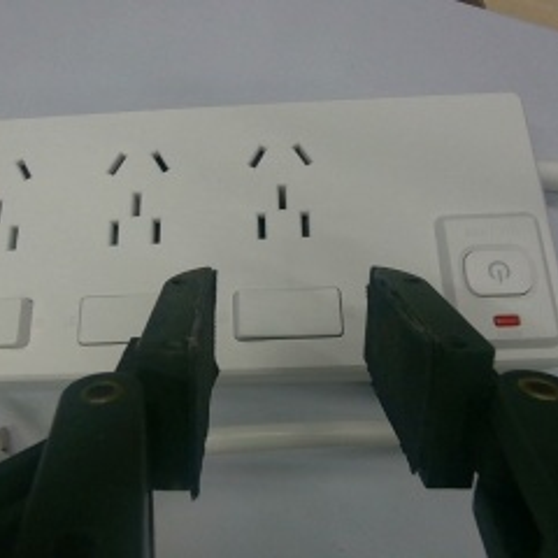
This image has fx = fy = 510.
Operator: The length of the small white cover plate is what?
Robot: About 29 mm, I think.
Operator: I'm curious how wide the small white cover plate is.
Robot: The small white cover plate: about 14 mm.
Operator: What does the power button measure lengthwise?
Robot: I make the power button about 17 mm.
